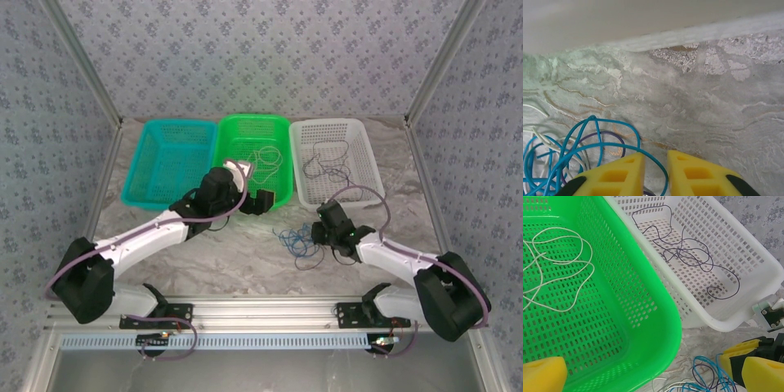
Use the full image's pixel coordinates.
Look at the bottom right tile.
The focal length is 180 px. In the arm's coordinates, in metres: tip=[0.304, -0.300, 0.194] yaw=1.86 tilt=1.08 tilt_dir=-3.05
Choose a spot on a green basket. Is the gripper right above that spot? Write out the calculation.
Green basket: pixel (653, 296)
Spot straight below the gripper: (622, 388)
Gap right in the image: about 0.032 m
Gap up in the image: about 0.110 m
Image right, in the arm's axes = (cos(yaw), sin(yaw)) = (cos(1.86), sin(1.86)) = (-0.285, 0.958)
Image up, in the arm's axes = (-sin(yaw), cos(yaw)) = (-0.958, -0.285)
Move = gap right * image right + gap up * image up = 0.032 * (-0.285, 0.958) + 0.110 * (-0.958, -0.285) = (-0.115, -0.001) m
New position = tip + move = (0.304, -0.300) + (-0.115, -0.001) = (0.189, -0.301) m
Length of the move = sqrt((-0.115)^2 + (-0.001)^2) = 0.115 m
Lined up (within 0.02 m)? 0.115 >= 0.02, so no
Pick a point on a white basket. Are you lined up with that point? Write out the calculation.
White basket: pixel (748, 250)
Spot straight below the gripper: (622, 388)
Gap right in the image: about 0.249 m
Gap up in the image: about 0.282 m
Image right, in the arm's axes = (cos(yaw), sin(yaw)) = (cos(1.86), sin(1.86)) = (-0.285, 0.958)
Image up, in the arm's axes = (-sin(yaw), cos(yaw)) = (-0.958, -0.285)
Move = gap right * image right + gap up * image up = 0.249 * (-0.285, 0.958) + 0.282 * (-0.958, -0.285) = (-0.341, 0.158) m
New position = tip + move = (0.304, -0.300) + (-0.341, 0.158) = (-0.037, -0.142) m
Length of the move = sqrt((-0.341)^2 + 0.158^2) = 0.376 m
Lined up (within 0.02 m)? 0.376 >= 0.02, so no
